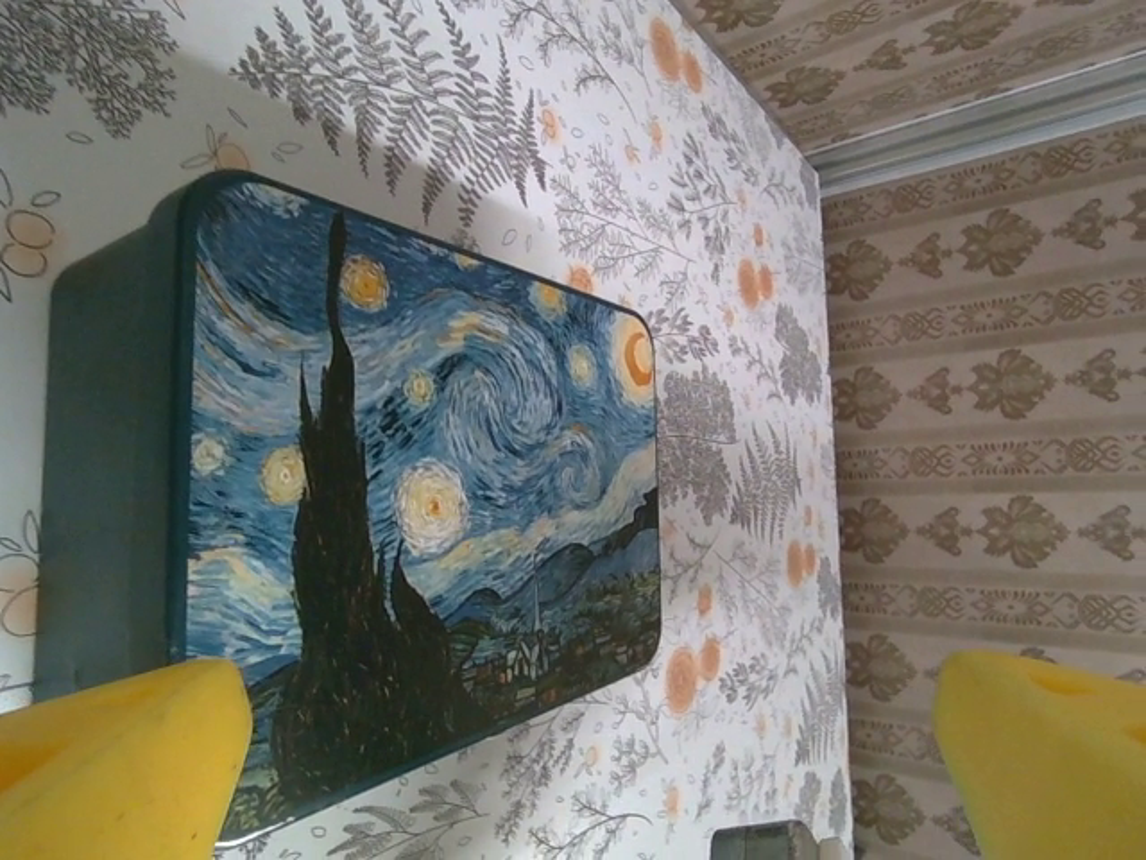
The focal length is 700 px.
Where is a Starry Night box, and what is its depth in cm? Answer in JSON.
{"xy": [351, 457], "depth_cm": 15.3}
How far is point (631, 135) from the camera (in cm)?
41.5
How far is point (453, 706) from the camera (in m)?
0.171
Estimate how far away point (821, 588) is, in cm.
65.1
